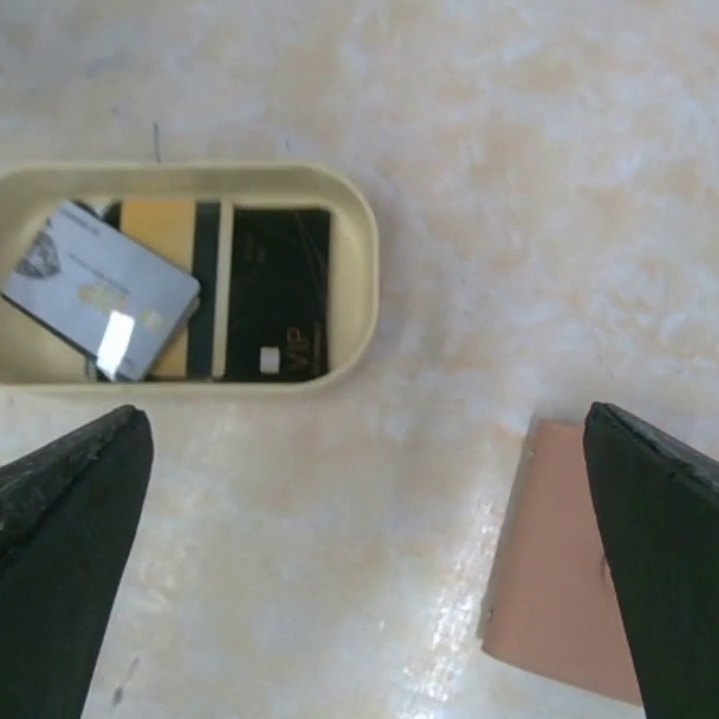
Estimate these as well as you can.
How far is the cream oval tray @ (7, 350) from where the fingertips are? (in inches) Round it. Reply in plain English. Straight-line range from the fingertips to the cream oval tray @ (7, 350): 11 in.
